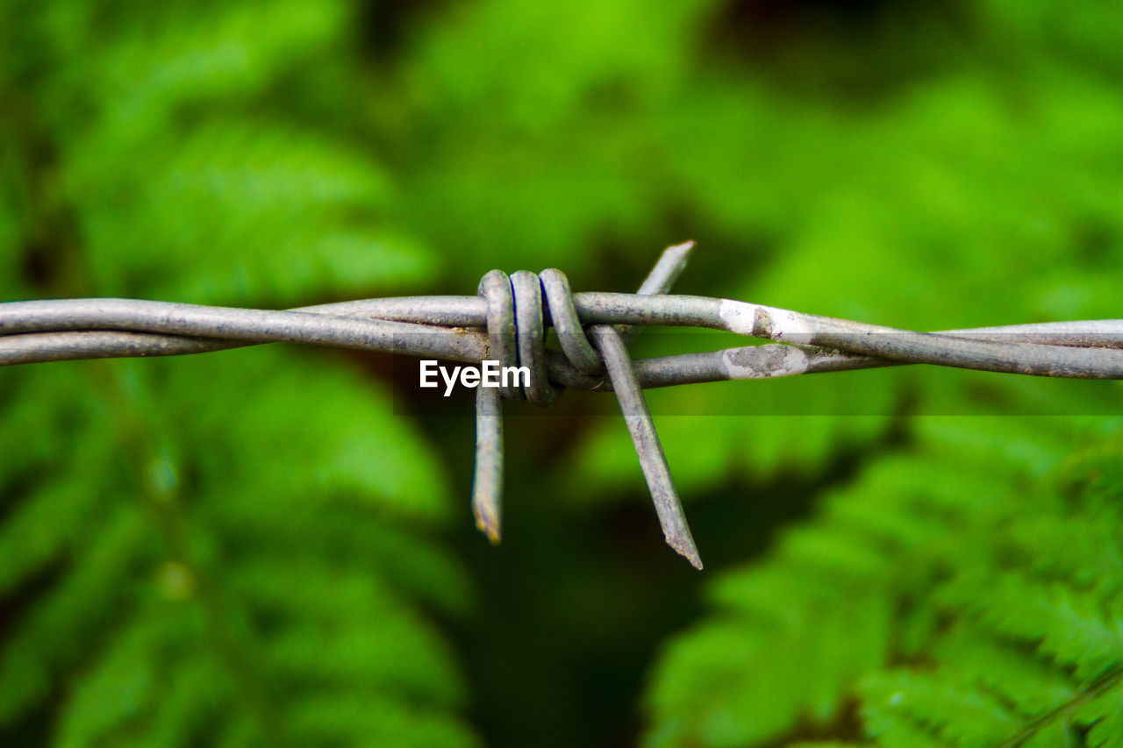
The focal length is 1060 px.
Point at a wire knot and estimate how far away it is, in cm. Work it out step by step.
Pixel: (584, 355)
Edges: (525, 272), (697, 566)
Size in the image = sqrt((697 - 525)^2 + (566 - 272)^2) = 341 px
Physical size: about 2.5 cm
Depth = focal length * physical size / size in the image = 1060 * 2.5 / 341 = 7.8 cm
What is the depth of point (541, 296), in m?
0.079
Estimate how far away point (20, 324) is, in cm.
8.2
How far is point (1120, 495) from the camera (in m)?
0.105
